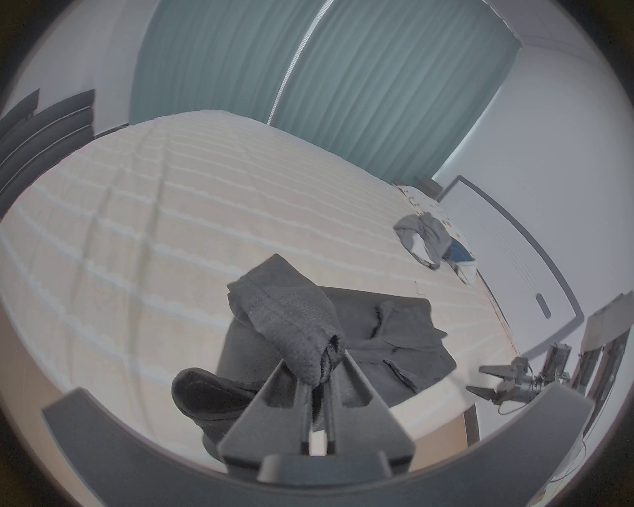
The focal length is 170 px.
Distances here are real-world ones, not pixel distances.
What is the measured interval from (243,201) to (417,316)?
17.73 inches

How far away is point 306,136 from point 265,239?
1430 millimetres

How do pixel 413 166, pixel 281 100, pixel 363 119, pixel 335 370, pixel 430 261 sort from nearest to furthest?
pixel 335 370 → pixel 430 261 → pixel 281 100 → pixel 363 119 → pixel 413 166

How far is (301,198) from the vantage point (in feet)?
1.495

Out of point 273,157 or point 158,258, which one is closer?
point 158,258

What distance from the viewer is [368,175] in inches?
45.93

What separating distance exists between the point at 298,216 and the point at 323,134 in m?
1.329

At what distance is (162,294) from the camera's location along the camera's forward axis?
163 mm

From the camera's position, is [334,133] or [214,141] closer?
[214,141]

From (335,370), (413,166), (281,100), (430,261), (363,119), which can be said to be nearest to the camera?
(335,370)

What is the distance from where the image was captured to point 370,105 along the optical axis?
3.657ft

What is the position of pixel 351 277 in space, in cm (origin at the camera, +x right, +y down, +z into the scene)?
(7.0, 4.7, 33.8)

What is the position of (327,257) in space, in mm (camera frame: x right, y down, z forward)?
(23, 8, 344)

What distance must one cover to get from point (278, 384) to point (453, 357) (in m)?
0.482

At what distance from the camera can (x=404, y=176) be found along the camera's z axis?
1.596 meters

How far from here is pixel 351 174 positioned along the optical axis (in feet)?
3.058

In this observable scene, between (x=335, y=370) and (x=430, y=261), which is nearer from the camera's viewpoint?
(x=335, y=370)

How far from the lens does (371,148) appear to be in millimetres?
1395

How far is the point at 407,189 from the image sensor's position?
128.0cm

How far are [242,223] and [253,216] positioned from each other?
0.106 feet

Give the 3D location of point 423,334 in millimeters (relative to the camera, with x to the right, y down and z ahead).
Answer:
(212, 160, 285)

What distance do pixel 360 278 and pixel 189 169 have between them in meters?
0.471

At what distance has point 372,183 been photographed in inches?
40.07
